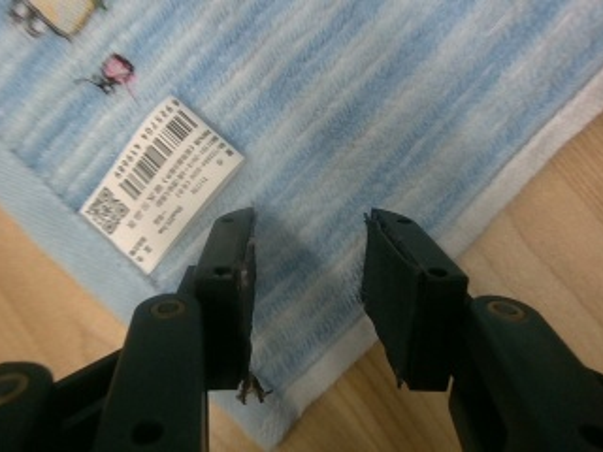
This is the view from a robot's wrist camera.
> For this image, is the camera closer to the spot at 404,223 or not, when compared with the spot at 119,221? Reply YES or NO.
YES.
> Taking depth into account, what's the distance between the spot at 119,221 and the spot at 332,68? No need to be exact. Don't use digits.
Eight centimetres.
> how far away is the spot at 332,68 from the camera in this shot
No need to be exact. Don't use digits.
Twelve centimetres.
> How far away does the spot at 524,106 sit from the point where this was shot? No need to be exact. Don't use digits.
Twelve centimetres.
